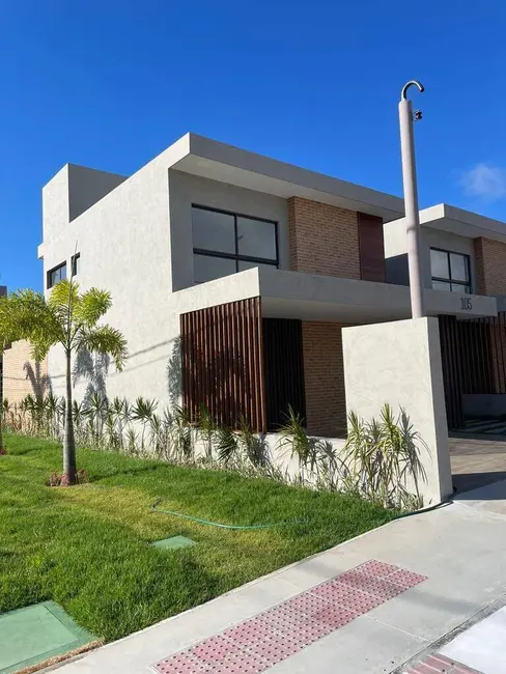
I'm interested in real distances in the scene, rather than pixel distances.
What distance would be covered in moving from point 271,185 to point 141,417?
20.0 feet

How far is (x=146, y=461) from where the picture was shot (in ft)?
33.6

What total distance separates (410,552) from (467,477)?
3.23 meters

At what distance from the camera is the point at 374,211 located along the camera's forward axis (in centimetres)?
1437

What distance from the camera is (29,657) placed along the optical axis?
346cm

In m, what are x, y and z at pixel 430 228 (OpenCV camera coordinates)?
(5.59, -3.41, 16.38)

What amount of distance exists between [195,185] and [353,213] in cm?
485

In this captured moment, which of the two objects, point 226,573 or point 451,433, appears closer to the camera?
point 226,573

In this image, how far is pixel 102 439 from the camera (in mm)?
13016

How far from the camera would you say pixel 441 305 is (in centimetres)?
1238

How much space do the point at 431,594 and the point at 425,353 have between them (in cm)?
312

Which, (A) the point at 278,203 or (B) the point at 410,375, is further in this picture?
(A) the point at 278,203

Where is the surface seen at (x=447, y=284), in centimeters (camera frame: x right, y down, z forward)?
(629, -169, 1684)

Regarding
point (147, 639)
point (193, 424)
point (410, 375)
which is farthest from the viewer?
point (193, 424)

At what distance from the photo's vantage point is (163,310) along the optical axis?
11266 millimetres

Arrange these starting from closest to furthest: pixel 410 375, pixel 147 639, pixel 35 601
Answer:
pixel 147 639 → pixel 35 601 → pixel 410 375

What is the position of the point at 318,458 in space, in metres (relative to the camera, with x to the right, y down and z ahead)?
(0.95, 1.76, 7.53)

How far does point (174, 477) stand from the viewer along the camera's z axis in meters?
8.70

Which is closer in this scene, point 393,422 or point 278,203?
point 393,422

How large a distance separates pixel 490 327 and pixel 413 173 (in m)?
9.14

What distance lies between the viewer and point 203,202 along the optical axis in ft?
38.0

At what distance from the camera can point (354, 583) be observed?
4359 millimetres

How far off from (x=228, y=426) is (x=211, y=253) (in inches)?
166
